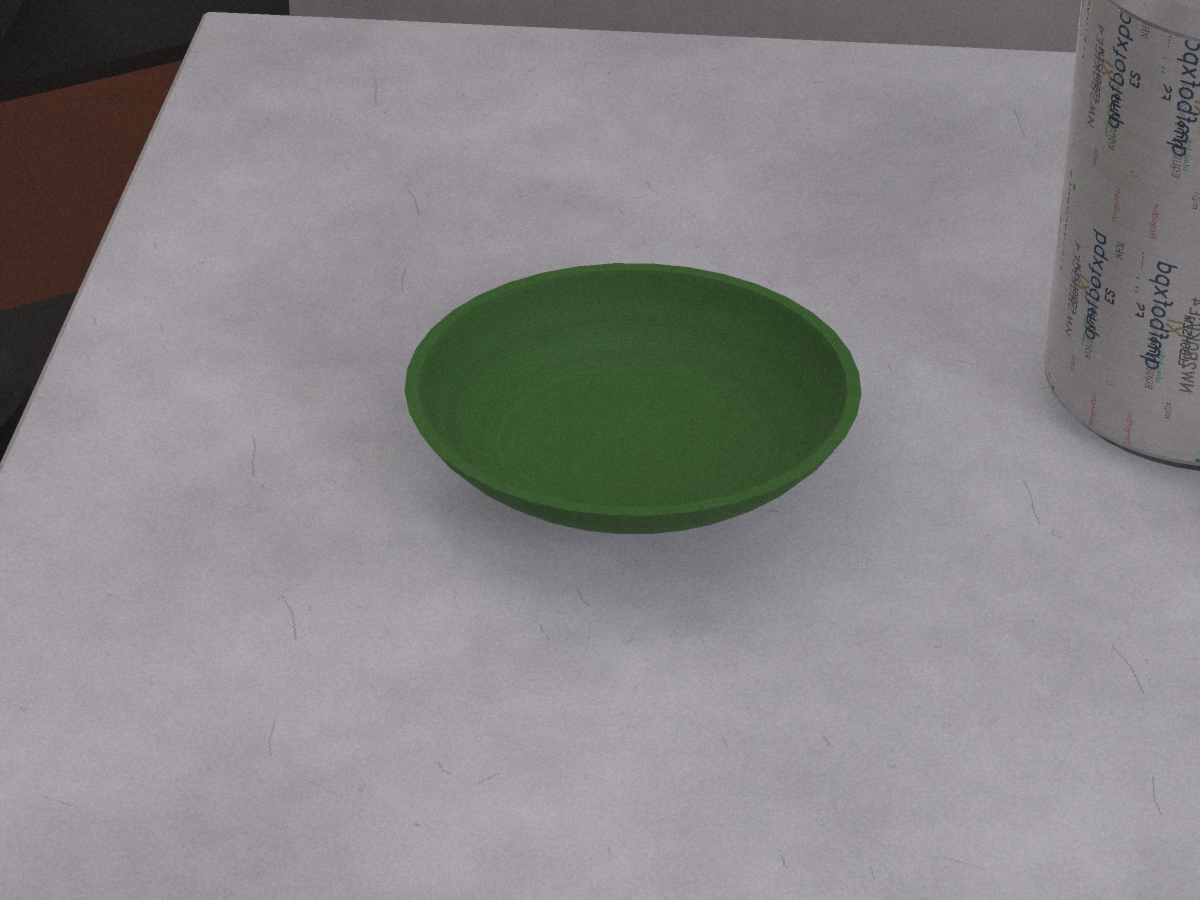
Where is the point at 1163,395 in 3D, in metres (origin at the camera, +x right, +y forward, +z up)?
(0.122, 0.658, 0.012)

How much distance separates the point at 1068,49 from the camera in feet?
3.333

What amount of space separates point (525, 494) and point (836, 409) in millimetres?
76

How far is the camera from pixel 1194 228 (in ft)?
2.076

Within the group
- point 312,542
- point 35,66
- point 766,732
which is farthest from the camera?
point 35,66

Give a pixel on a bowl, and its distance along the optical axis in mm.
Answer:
(632, 395), 687 mm

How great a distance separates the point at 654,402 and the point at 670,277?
0.107ft

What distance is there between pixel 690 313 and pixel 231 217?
0.132m

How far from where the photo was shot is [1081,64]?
0.645 meters

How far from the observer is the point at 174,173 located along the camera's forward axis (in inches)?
30.61

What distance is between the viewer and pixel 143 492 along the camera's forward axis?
0.662 metres

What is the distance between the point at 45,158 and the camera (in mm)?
2464

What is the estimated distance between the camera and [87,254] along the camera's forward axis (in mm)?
2341

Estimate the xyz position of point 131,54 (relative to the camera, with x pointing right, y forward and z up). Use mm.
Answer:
(-304, 1965, 256)

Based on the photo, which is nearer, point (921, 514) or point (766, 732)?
point (766, 732)

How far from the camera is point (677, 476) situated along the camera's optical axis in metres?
0.661

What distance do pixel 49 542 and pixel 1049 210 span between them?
270 millimetres

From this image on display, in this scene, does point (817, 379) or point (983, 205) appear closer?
point (817, 379)
